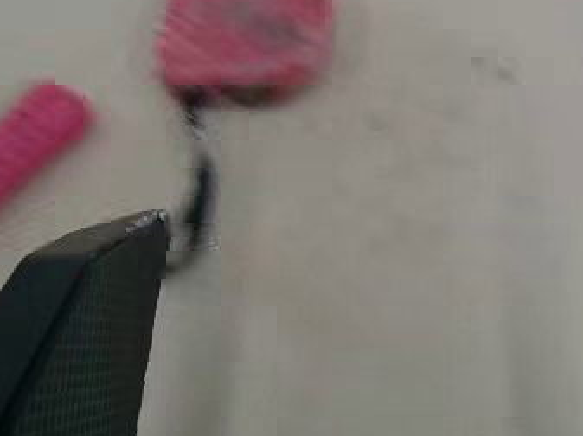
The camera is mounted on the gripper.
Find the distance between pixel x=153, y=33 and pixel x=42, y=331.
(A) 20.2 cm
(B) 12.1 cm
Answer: (A) 20.2 cm
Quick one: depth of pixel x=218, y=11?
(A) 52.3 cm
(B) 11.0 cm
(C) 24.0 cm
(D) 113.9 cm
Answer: (C) 24.0 cm
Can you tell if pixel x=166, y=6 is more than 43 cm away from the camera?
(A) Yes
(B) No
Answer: (B) No
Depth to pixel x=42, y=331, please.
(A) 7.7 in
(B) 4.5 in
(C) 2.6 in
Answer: (C) 2.6 in
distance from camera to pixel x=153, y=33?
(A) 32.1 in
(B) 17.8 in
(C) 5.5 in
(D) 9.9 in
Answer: (D) 9.9 in
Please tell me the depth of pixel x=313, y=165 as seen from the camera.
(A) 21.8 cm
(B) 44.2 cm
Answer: (A) 21.8 cm
